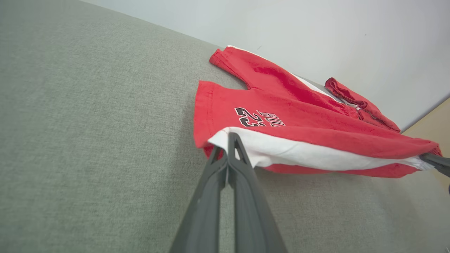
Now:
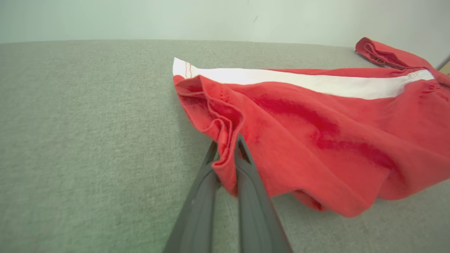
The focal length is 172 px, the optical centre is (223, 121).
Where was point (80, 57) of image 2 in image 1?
[138, 24]
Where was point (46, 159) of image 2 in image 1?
[122, 57]
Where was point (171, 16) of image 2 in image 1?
[196, 26]
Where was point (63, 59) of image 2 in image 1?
[127, 22]
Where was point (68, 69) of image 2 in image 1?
[131, 27]
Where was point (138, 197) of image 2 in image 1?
[171, 87]
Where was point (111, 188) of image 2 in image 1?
[157, 79]
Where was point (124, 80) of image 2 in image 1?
[166, 43]
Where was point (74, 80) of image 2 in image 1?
[136, 33]
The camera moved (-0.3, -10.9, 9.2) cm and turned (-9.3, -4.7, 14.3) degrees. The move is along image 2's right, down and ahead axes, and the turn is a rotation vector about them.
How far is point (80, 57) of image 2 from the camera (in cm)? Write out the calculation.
In image 1: (138, 24)
Lens distortion: small
Corrected for the turn = (138, 24) rotated by (9.3, 4.7, -14.3) degrees = (122, 14)
Disparity in y = 14 − 57 = -43 px
Pixels from centre = 14 − 121 = -107 px
Depth = (focal length × move down − pixels from centre × move ahead) ÷ disparity = (172 × (-10.9) − (-107) × 9.2) ÷ (-43) = (-1874.8 − (-984.4)) ÷ (-43) = -890.4 ÷ (-43) = 20.7 cm
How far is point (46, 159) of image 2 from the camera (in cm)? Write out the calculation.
In image 1: (122, 57)
Lens distortion: too large to triangulate
Depth by eye ≈ 11.6 cm
